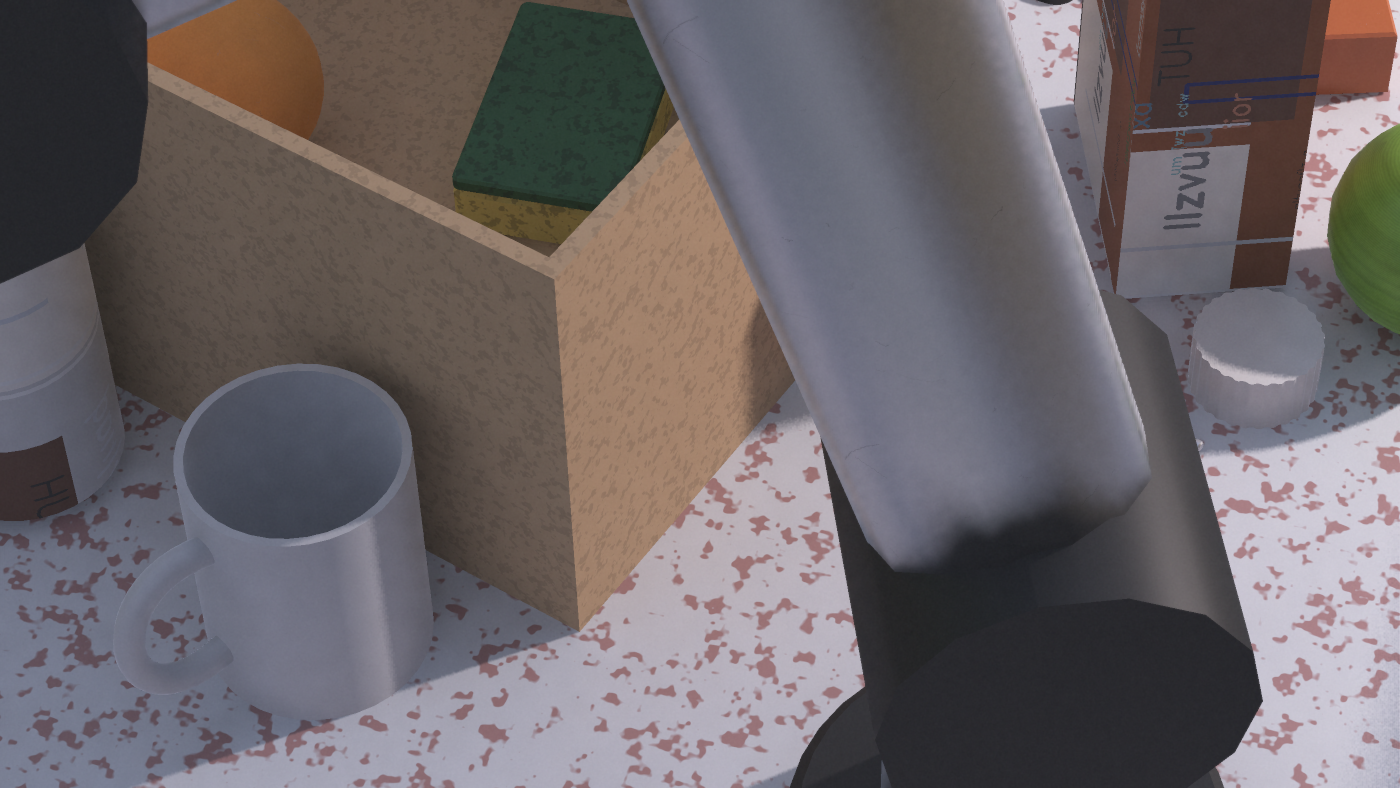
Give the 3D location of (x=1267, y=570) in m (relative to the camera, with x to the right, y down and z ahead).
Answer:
(0.188, 0.058, 1.171)

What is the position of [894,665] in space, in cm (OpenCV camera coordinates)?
(5.0, 7.0, 91.6)

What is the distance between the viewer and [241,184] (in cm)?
109.7

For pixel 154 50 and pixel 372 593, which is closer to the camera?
pixel 372 593

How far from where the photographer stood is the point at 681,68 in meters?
0.782

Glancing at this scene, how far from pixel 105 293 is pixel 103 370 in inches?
1.34

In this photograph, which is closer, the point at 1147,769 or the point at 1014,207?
the point at 1014,207

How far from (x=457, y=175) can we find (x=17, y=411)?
19.3 cm

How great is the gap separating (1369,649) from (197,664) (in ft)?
1.240

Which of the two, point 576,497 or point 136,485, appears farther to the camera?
point 136,485

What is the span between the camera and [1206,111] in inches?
46.57

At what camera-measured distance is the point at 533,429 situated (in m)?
1.092

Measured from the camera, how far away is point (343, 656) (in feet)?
3.660

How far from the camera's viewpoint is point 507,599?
1168mm

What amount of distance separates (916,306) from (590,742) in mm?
341

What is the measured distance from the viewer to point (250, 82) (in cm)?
124.1

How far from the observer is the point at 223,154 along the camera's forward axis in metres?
1.091
